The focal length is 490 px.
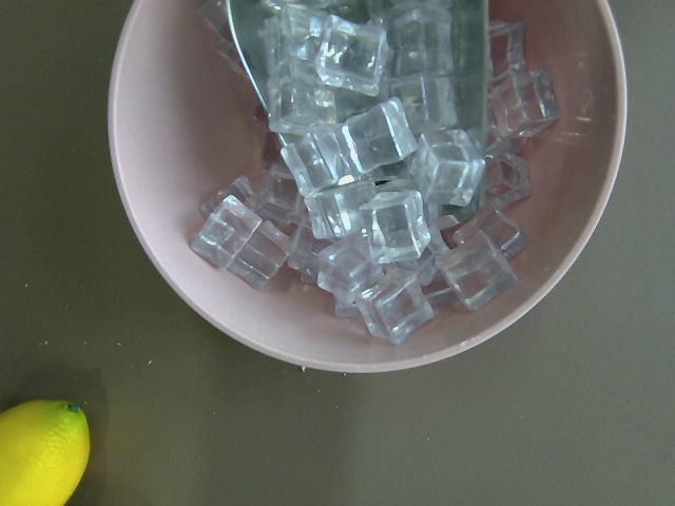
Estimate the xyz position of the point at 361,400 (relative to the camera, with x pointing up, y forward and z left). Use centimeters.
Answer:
(-8.9, 29.3, -1.3)

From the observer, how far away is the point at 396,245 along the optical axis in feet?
0.633

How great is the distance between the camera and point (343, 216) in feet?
0.669

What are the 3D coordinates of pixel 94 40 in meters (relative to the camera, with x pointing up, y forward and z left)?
(0.132, 0.305, 0.153)

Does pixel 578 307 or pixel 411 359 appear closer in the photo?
pixel 411 359

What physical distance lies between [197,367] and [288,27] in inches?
8.21

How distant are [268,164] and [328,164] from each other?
0.071m

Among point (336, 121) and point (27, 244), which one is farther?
point (27, 244)

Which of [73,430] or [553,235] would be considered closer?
[553,235]

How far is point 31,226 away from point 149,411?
0.144m

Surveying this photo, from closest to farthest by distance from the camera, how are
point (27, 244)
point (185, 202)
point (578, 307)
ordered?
point (185, 202)
point (578, 307)
point (27, 244)

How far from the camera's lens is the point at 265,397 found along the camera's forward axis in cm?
30.1

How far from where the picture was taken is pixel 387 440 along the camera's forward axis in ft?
0.957

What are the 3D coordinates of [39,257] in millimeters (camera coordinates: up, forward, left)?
(-4, 319, 196)

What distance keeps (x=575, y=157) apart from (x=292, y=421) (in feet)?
0.704

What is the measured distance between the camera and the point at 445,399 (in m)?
0.285

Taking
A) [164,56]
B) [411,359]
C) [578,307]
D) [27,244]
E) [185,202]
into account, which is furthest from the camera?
[27,244]

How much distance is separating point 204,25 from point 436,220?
141 millimetres

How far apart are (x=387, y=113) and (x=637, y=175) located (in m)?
0.165

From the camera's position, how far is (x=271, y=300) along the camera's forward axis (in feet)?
0.778

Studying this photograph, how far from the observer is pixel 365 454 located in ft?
0.965

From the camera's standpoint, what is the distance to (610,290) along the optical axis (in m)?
0.269

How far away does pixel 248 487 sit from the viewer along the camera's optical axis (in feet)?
1.004
